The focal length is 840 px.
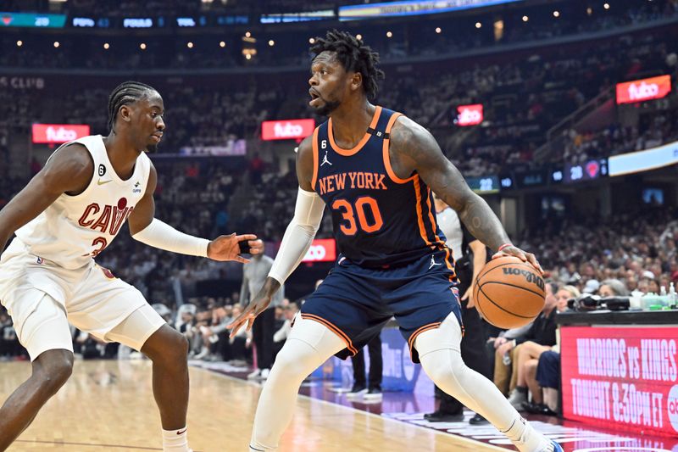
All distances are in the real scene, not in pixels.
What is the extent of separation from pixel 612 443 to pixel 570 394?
59.5 inches

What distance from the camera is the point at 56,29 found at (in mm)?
38875

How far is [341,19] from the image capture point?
125 ft

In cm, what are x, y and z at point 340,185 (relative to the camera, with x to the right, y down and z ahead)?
(1, -20, 410)

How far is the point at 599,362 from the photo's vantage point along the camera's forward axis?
22.4 ft

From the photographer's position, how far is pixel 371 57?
14.2 feet

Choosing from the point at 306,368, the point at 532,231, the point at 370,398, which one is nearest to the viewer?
the point at 306,368

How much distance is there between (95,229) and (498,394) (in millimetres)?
2256

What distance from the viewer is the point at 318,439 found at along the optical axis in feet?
21.2

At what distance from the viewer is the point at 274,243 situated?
28672 mm

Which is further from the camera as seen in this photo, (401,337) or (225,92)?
(225,92)

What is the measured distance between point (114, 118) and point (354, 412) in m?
4.61

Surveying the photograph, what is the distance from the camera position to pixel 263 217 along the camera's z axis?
33.2 m

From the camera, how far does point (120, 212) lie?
4.55m

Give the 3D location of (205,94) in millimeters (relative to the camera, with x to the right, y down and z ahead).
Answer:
(-6420, -6318, 40188)

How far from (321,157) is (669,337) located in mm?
3232

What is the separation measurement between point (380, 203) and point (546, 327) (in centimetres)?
455

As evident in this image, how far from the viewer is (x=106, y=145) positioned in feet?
14.6

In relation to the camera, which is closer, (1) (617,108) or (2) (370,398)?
(2) (370,398)

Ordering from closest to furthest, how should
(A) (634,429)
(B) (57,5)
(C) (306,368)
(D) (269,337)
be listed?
(C) (306,368), (A) (634,429), (D) (269,337), (B) (57,5)

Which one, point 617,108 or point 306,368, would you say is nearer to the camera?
point 306,368

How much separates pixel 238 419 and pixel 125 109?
428cm

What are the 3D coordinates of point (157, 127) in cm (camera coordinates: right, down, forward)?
(-98, -53, 450)
